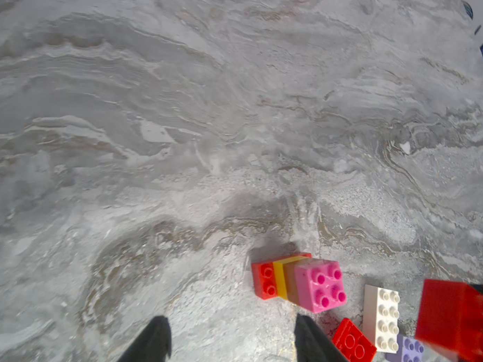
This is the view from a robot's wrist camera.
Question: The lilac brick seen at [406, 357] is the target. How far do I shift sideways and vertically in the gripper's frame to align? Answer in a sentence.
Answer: The sideways and vertical offset from the gripper's axis to the lilac brick seen at [406, 357] is 200 mm to the right and 187 mm down.

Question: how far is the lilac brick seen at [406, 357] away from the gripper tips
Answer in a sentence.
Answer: The Euclidean distance from the gripper fingertips to the lilac brick seen at [406, 357] is 291 mm.

